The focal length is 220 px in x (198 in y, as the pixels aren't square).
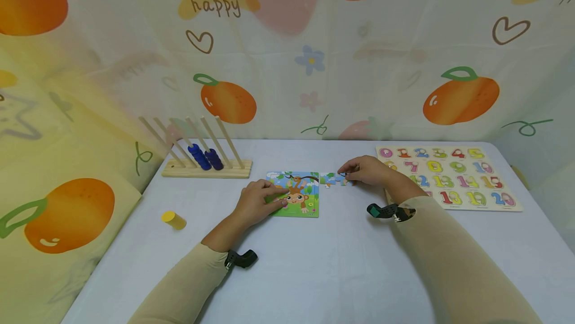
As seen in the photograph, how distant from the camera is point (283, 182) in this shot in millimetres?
599

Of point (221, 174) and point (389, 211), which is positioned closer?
point (389, 211)

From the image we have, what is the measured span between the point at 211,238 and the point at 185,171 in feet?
0.953

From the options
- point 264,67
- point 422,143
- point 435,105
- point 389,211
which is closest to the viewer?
point 389,211

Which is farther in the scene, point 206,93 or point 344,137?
point 344,137

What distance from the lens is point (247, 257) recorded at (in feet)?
1.481

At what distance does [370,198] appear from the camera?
1.838 ft

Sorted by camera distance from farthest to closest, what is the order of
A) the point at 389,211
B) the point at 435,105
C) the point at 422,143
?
1. the point at 422,143
2. the point at 435,105
3. the point at 389,211

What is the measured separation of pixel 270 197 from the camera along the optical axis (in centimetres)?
57.8

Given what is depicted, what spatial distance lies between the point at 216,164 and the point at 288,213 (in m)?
0.261

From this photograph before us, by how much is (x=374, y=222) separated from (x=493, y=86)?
17.77 inches

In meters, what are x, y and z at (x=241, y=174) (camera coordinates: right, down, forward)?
(-0.150, 0.038, 0.624)

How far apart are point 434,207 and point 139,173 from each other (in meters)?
0.737

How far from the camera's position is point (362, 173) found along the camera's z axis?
0.526 m

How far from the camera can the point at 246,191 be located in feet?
1.769

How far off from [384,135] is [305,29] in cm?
41.4

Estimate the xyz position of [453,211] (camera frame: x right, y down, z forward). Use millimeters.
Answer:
(379, 129, 513)

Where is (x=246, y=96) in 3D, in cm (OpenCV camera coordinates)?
(-12.3, -19.2, 57.6)

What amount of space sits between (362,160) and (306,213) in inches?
8.02

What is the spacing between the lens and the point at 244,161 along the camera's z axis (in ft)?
2.170

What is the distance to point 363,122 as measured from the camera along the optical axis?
64.7cm

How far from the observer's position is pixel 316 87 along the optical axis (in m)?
0.543

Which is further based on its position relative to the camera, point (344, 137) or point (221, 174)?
point (344, 137)
